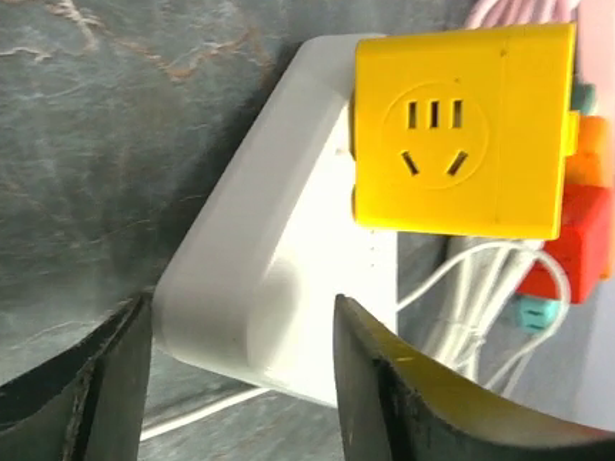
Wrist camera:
- Should someone who says the red cube socket appears right of the gripper in the wrist camera view be corrected?
- no
- If the white power strip started tipping sideways toward the yellow cube adapter, which side of the white power strip, right or left as the camera sees it, would need a brace?
- right
- If a ripple spread out evenly in all directions from the camera, which object would it pass second, the red cube socket or the yellow cube adapter?
- the red cube socket
- Sweeping the yellow cube adapter away from the red cube socket means moving it which way in the image, left or right?
- left
- To touch the yellow cube adapter, would the camera have to travel farther than the red cube socket is from it?
- no
